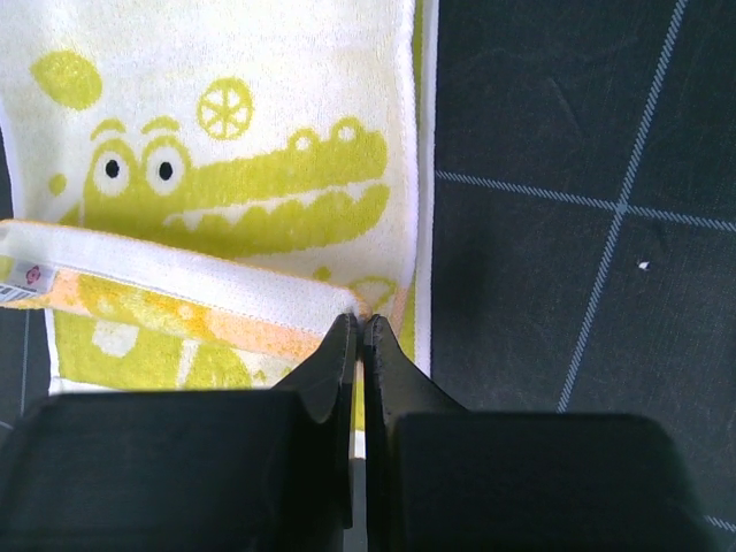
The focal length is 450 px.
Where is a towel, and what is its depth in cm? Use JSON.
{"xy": [242, 132], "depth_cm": 21.2}
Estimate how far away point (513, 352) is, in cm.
18.8
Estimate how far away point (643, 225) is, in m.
0.167
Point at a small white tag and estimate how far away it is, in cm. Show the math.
Pixel: (29, 278)
Endpoints: (28, 261), (28, 297)
Size in the image = 297 - 261 = 36 px
Physical size ≈ 1.8 cm
Distance from the camera = focal length × physical size / size in the image = 450 × 1.8 / 36 = 22.5 cm
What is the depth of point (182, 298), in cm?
18.4
